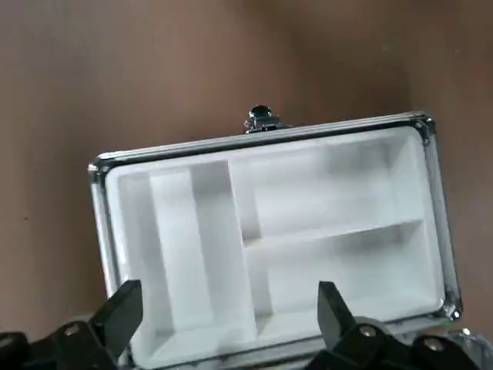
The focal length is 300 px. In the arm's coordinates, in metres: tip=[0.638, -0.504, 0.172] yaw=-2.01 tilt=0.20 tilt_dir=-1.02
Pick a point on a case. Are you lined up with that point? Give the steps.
Case: at (229, 227)
Where the gripper would land: (227, 256)
Offset right in the picture ≈ 0.001 m
Offset up in the picture ≈ 0.023 m
Picture right, in the arm's axes = (cos(yaw), sin(yaw)) = (cos(-2.01), sin(-2.01)) = (-0.425, -0.905)
Picture up, in the arm's axes = (-sin(yaw), cos(yaw)) = (0.905, -0.425)
Move = offset right × picture right + offset up × picture up = 0.001 × (-0.425, -0.905) + 0.023 × (0.905, -0.425) = (0.020, -0.011) m
Goal = tip + move = (0.638, -0.504) + (0.020, -0.011) = (0.658, -0.515) m
Length of the move = √(0.020² + (-0.011)²) = 0.023 m
Lined up (within 0.02 m)? 0.023 ≥ 0.02, so no
